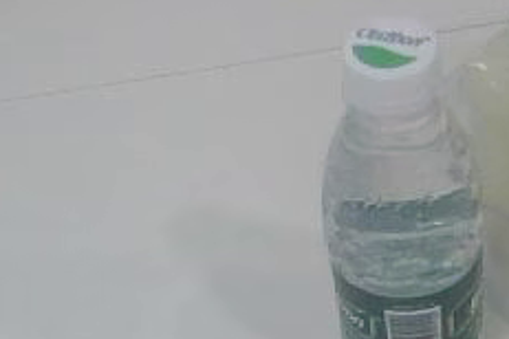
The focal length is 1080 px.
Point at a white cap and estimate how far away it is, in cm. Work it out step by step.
Position in the image: (391, 53)
Opposite edges: (391, 18), (391, 113)
Apparent size = 113 - 18 = 95 px
Physical size ≈ 2.9 cm
Depth = focal length × physical size / apparent size = 1080 × 2.9 / 95 = 33.0 cm
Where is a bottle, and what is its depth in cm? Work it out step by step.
Position in the image: (399, 181)
Opposite edges: (325, 212), (479, 212)
Apparent size = 479 - 325 = 154 px
Physical size ≈ 5.4 cm
Depth = focal length × physical size / apparent size = 1080 × 5.4 / 154 = 37.9 cm
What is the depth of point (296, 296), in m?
0.496
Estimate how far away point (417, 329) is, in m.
0.403
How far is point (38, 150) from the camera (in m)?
0.587
